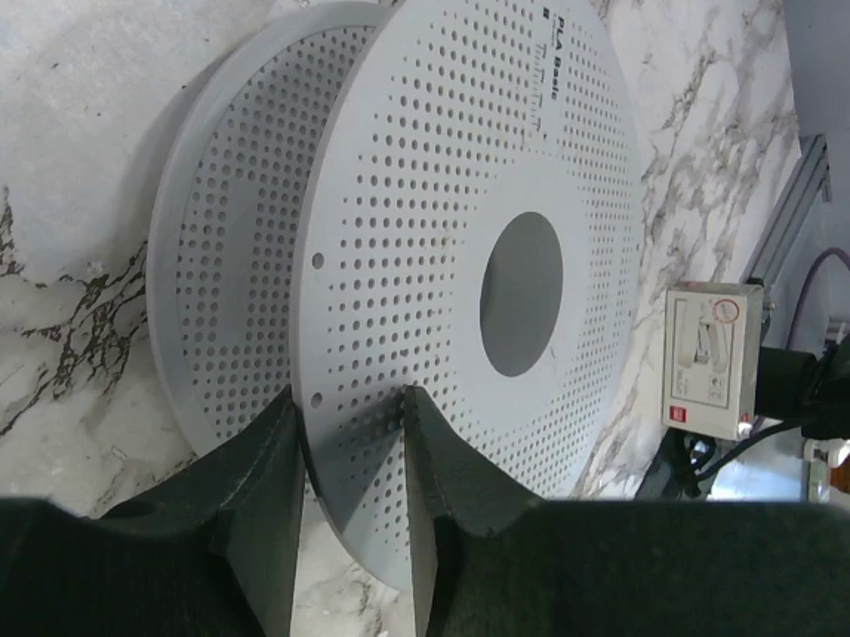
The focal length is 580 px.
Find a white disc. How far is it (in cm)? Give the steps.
Pixel: (233, 185)
Edge pixels: (183, 432), (294, 16)
Size in pixels = √((294 - 183)² + (432 - 16)²) = 431 px
Actual size ≈ 14.7 cm
Depth = focal length · actual size / size in pixels = 580 · 14.7 / 431 = 19.8 cm
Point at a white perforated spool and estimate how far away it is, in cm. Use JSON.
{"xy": [483, 117], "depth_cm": 15.3}
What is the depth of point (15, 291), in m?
0.163
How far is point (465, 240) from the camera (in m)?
0.157
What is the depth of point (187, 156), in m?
0.179
